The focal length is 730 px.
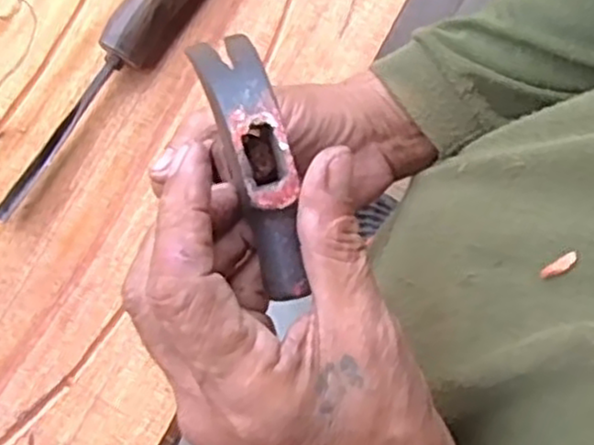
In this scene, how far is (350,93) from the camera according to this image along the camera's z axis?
0.40m

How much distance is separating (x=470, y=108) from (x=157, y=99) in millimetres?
193

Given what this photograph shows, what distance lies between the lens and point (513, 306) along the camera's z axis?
30.9 centimetres

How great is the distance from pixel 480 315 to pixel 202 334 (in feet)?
0.47

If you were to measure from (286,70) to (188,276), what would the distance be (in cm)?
26.6

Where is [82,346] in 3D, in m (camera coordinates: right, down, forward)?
(-0.128, 0.074, 0.434)

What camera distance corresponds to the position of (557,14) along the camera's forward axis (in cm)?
37.5

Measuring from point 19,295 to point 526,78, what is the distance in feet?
1.03

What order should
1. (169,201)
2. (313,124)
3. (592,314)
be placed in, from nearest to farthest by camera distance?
(169,201)
(592,314)
(313,124)

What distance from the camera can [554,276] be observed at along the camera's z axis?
0.975 ft

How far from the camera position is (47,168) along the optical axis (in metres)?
0.45

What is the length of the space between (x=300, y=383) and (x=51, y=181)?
268mm

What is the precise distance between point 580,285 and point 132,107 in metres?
0.29

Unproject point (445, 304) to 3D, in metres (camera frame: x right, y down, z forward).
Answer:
(0.066, 0.036, 0.338)

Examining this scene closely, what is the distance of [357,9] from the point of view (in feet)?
1.55

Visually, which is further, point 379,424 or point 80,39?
point 80,39

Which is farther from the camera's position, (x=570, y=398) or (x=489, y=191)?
(x=489, y=191)

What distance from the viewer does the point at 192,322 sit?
8.93 inches

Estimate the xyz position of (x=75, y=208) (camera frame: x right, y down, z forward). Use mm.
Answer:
(-137, -9, 446)

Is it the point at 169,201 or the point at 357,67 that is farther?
the point at 357,67

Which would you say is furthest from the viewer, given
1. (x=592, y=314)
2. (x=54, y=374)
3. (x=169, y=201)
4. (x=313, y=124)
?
(x=54, y=374)

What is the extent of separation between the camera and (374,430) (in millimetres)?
252

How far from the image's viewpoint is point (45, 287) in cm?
43.8
